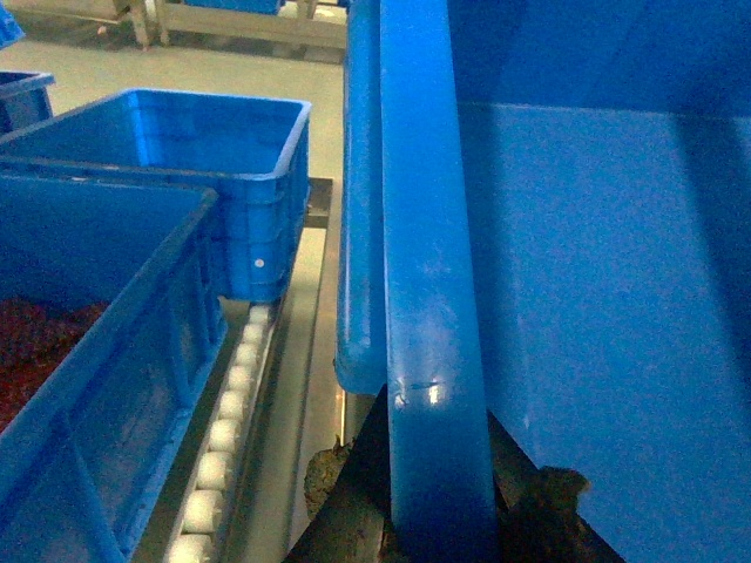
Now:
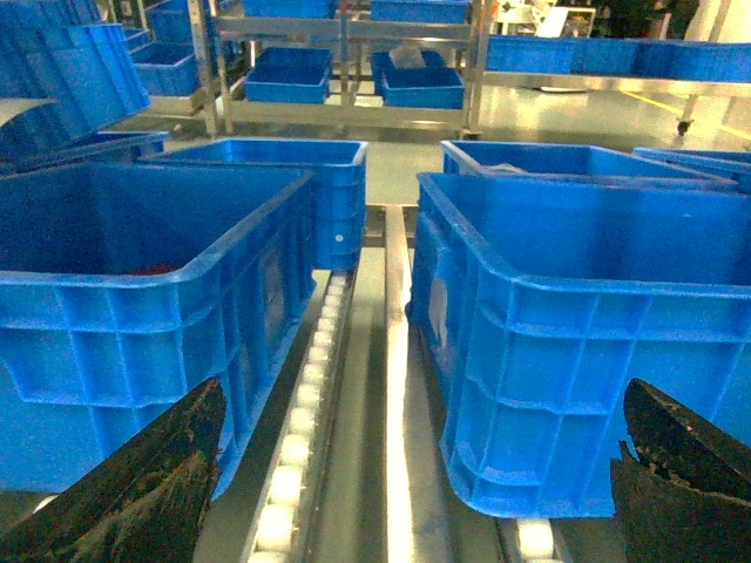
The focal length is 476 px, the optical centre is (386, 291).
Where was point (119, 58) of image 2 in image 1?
out of view
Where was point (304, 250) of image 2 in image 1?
[201, 307]
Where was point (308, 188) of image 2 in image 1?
[204, 224]
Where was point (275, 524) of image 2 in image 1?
out of view
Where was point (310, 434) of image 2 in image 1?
out of view
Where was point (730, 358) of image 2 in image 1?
out of view
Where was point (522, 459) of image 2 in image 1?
out of view
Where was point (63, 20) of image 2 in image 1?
out of view
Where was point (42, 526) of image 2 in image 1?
on the gripper
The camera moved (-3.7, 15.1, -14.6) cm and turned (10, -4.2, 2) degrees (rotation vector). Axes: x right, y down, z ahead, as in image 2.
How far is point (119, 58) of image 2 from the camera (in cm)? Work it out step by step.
Match in image 1: out of view, so can't triangulate
Depth ≈ 92.5 cm
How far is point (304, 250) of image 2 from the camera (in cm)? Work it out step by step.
Match in image 1: (201, 307)
Lens distortion: small
With the camera's turn undone = (201, 307) rotated by (-10, 4.2, -2) degrees = (239, 396)
Shift in y = 396 - 250 = 146 px
Pixels from centre = 396 - 291 = 105 px
Depth = (focal length × move down - pixels from centre × move ahead) / shift = (476 × 15.1 - 105 × (-14.6)) / 146 = (7187.6 - (-1533)) / 146 = 8720.6 / 146 = 59.7 cm
